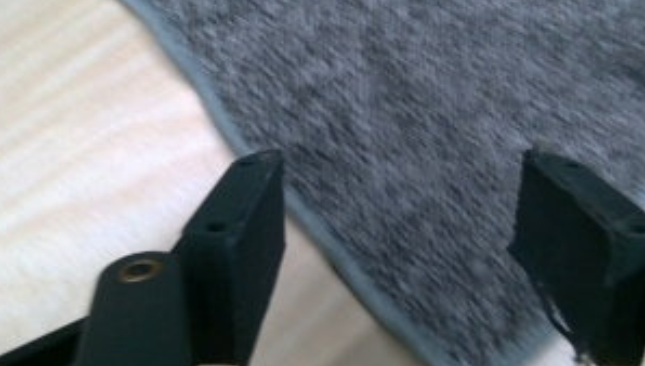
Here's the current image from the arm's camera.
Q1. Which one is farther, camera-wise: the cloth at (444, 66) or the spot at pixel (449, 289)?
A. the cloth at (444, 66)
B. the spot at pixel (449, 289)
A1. A

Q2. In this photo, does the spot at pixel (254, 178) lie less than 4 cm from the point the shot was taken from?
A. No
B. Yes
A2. A

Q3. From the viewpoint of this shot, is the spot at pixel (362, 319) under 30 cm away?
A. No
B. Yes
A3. B

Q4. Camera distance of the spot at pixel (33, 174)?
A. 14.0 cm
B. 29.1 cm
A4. A

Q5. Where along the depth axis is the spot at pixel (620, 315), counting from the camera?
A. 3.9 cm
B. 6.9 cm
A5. B

